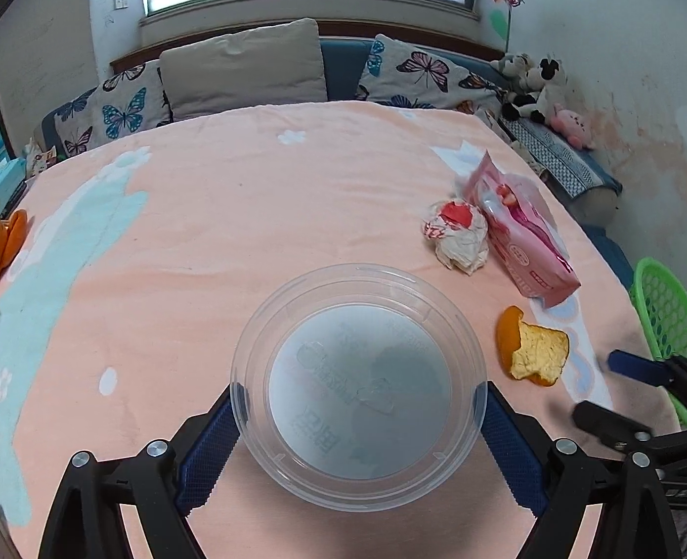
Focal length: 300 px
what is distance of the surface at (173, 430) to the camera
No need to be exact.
About 146 millimeters from the camera.
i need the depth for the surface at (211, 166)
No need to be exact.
Depth: 319 millimeters.
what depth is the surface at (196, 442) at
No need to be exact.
I'd estimate 73 millimeters.
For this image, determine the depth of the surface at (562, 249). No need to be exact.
About 194 millimeters from the camera.
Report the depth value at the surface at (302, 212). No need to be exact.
It's 268 millimeters away.
